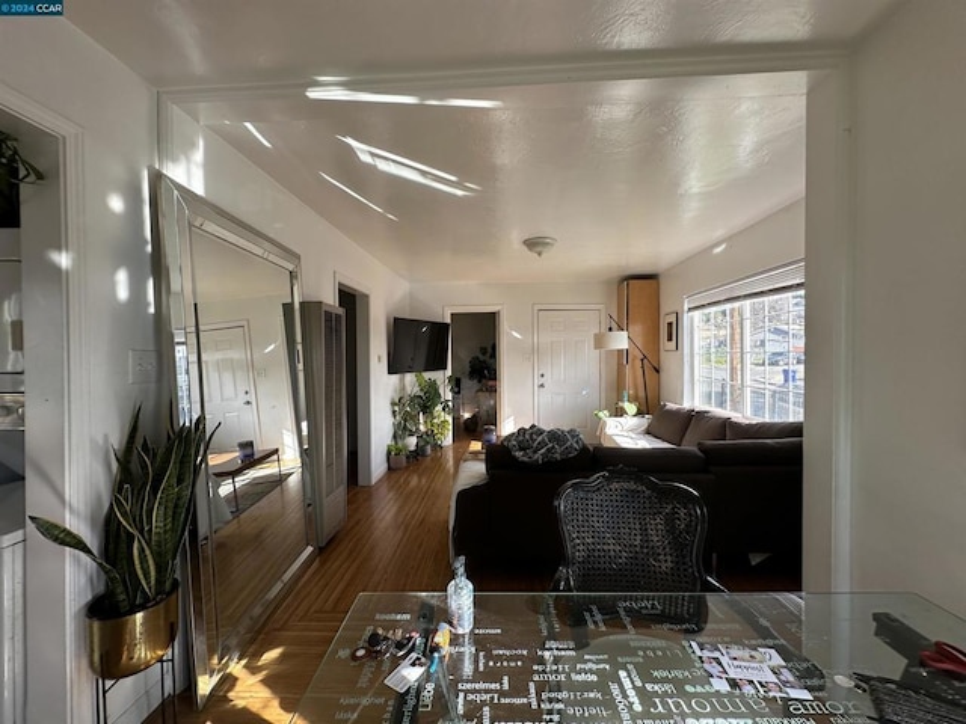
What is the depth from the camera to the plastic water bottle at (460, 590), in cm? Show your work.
Edges: (460, 555), (460, 634)
Physical size across the line of sight ≈ 21.1 cm
Apparent size = 634 - 555 = 79 px
Focal length ≈ 400 px
Distance = focal length · physical size / apparent size = 400 · 21.1 / 79 = 106.8 cm
